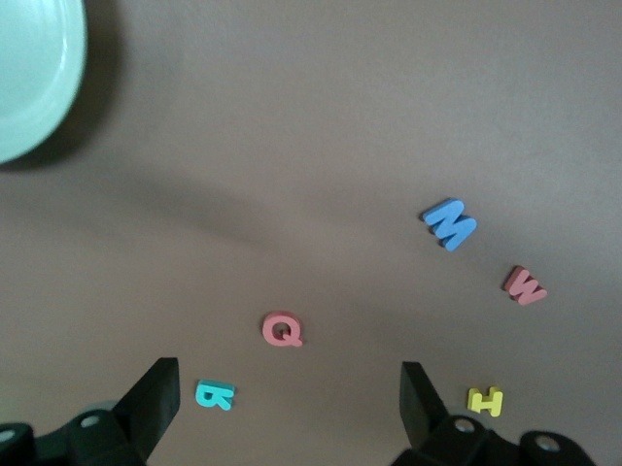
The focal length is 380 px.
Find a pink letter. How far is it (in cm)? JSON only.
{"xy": [288, 337], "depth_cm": 33.3}
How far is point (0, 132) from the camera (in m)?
0.262
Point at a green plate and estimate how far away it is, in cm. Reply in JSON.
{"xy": [42, 31], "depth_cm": 24.5}
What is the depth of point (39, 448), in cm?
10.2
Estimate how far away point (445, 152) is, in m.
0.287
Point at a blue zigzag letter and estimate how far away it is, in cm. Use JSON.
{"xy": [452, 227], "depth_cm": 30.0}
